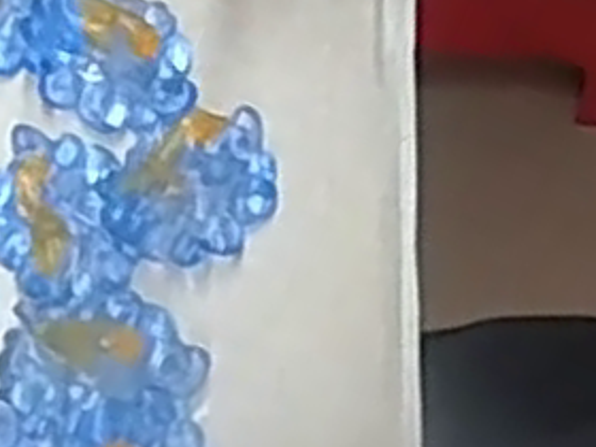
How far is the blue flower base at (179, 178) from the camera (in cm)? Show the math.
Opposite edges: (103, 189), (277, 189)
Actual span ≈ 3.4 cm
Span in the image = 277 - 103 = 174 px
Focal length ≈ 1430 px
Distance = focal length × actual span / span in the image = 1430 × 3.4 / 174 = 27.9 cm
